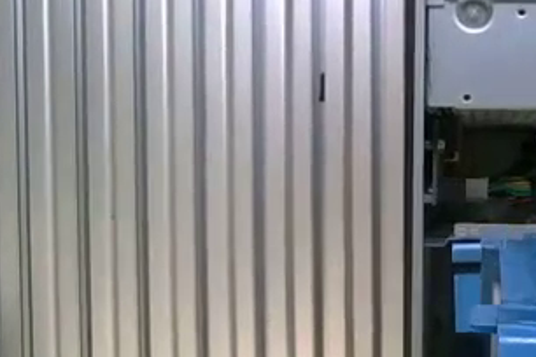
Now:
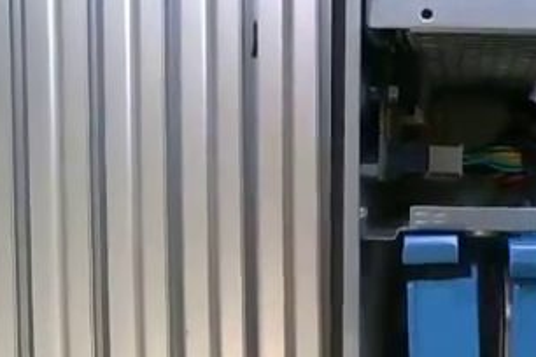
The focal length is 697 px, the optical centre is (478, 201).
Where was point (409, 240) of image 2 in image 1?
[454, 247]
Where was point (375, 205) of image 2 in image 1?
[429, 222]
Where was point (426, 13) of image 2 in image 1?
[466, 97]
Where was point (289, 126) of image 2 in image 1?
[349, 156]
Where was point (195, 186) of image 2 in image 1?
[276, 203]
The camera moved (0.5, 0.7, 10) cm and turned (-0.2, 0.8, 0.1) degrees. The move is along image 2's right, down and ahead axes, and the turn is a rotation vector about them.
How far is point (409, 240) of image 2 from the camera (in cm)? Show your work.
Match in image 1: (454, 247)
Lens distortion: small
Without the rotation = (454, 247) rotated by (0.2, -0.8, -0.1) degrees = (444, 245)
Shift in x = 444 − 409 = 35 px
Pixels from centre = 444 − 478 = -34 px
Depth = (focal length × move right − pixels from centre × move ahead) / shift = (697 × 0.5 − (-34) × 10) / 35 = (348.5 − (-340)) / 35 = 688.5 / 35 = 19.7 cm
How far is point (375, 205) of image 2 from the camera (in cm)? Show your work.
Match in image 1: (429, 222)
Lens distortion: small
Without the rotation = (429, 222) rotated by (0.2, -0.8, -0.1) degrees = (419, 220)
Shift in x = 419 − 375 = 44 px
Pixels from centre = 419 − 478 = -59 px
Depth = (focal length × move right − pixels from centre × move ahead) / shift = (697 × 0.5 − (-59) × 10) / 44 = (348.5 − (-590)) / 44 = 938.5 / 44 = 21.3 cm
